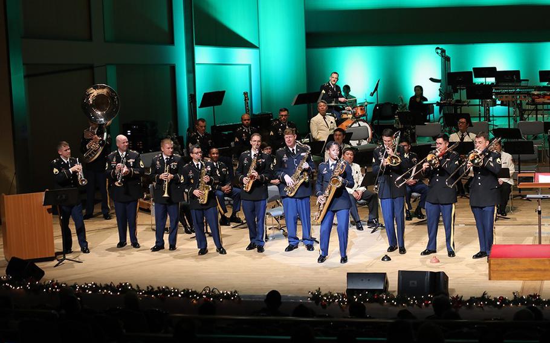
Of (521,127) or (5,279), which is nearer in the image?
(5,279)

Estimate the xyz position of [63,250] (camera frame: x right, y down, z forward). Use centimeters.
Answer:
(-317, 119, 1202)

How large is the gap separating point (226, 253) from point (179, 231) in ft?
6.41

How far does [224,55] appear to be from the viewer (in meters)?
21.0

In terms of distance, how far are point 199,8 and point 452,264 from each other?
1160cm

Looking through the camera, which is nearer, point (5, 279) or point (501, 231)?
point (5, 279)

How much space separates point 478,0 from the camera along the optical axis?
79.0 feet

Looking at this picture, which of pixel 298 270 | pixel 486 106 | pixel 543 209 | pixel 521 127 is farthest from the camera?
pixel 486 106

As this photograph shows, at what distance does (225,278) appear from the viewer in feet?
34.8

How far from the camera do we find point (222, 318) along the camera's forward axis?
21.4 feet

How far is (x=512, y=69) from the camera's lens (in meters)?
24.3

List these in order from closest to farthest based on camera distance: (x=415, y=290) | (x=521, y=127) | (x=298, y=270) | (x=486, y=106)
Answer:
(x=415, y=290), (x=298, y=270), (x=521, y=127), (x=486, y=106)

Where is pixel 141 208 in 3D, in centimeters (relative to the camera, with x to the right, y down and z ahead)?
(-250, 69, 1495)

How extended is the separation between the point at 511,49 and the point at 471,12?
1684 mm

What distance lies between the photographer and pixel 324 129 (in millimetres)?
16250

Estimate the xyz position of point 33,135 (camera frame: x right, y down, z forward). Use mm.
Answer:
(-4709, -701, 15633)

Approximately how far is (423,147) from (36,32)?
7707 millimetres

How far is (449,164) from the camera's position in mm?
11188

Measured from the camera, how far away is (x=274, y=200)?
13.3 meters

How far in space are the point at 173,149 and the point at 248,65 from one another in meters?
9.93

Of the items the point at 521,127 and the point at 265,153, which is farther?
the point at 521,127

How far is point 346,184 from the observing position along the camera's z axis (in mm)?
10977

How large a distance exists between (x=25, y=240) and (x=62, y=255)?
695mm
